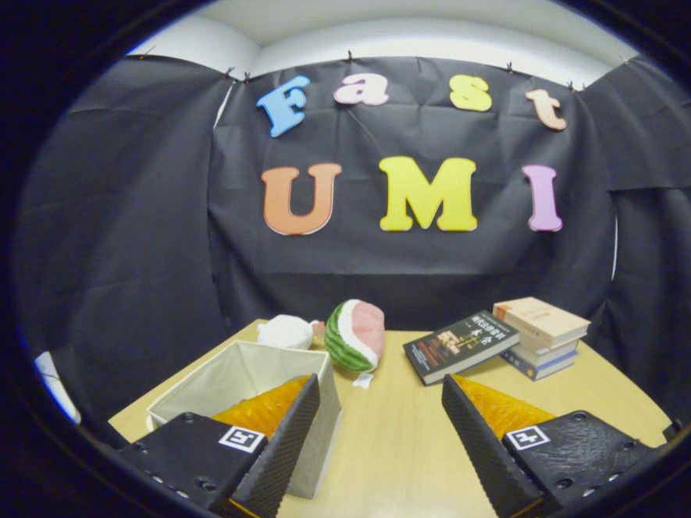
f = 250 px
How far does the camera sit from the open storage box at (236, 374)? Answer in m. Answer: 0.397
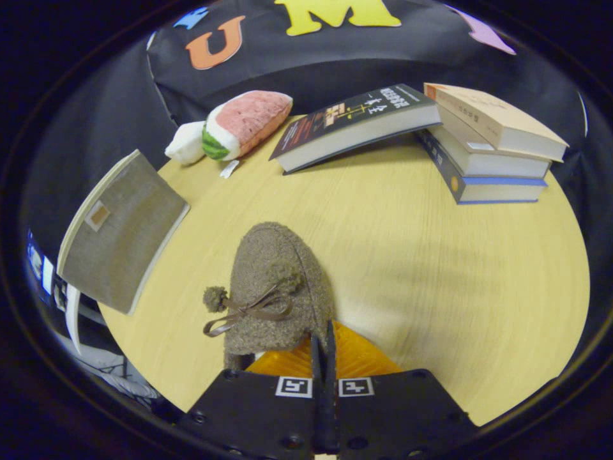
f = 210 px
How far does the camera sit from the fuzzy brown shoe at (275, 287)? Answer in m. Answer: 0.134
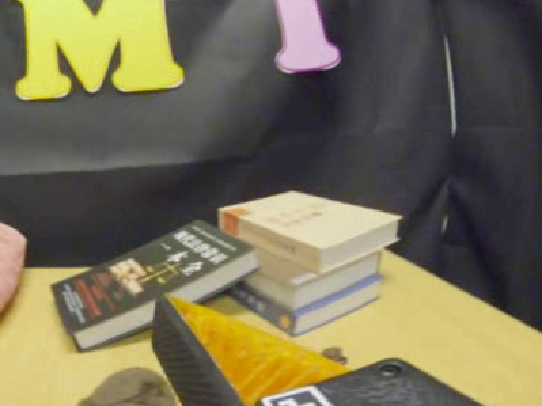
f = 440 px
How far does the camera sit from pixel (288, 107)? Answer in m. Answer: 0.993
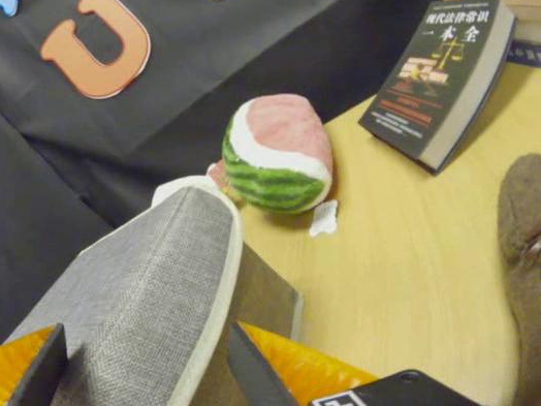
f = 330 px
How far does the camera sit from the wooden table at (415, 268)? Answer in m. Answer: 0.280
